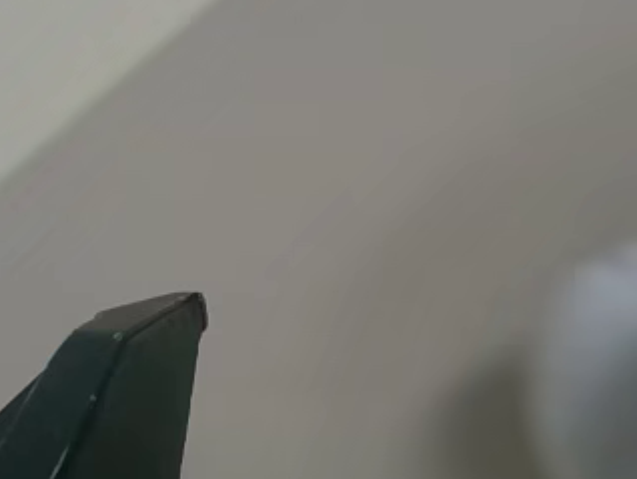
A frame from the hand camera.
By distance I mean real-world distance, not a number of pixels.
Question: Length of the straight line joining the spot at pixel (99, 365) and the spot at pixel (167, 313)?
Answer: 1.6 centimetres

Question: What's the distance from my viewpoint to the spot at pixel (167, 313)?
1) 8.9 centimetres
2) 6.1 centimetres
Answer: 1

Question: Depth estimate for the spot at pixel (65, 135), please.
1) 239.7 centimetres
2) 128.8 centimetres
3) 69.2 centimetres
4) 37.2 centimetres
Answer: 4

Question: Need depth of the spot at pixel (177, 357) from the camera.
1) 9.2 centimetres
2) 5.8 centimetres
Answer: 1

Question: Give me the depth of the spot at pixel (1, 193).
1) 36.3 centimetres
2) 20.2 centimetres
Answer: 1

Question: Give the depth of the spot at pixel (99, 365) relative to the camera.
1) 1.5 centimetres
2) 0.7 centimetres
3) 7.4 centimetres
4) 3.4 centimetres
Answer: 3

